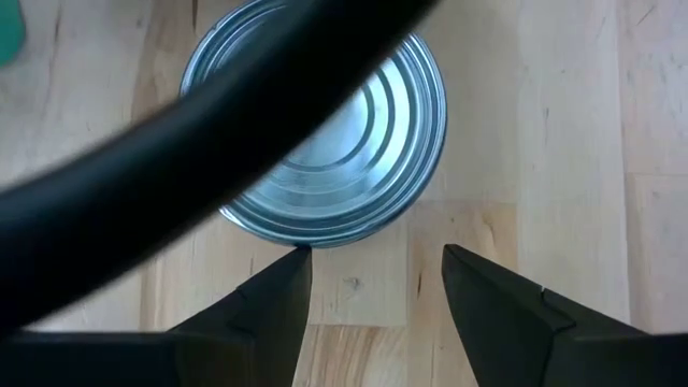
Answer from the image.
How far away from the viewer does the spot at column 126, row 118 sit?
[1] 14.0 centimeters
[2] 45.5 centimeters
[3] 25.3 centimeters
[1] 14.0 centimeters
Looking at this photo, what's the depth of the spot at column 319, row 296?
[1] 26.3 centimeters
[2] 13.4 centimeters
[2] 13.4 centimeters
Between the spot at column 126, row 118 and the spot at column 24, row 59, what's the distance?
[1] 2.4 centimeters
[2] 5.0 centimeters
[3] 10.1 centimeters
[2] 5.0 centimeters
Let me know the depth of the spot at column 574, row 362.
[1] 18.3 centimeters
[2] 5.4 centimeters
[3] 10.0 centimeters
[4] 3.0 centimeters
[2] 5.4 centimeters
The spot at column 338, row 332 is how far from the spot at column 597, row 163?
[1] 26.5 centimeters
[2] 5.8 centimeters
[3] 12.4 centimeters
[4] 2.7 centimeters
[3] 12.4 centimeters
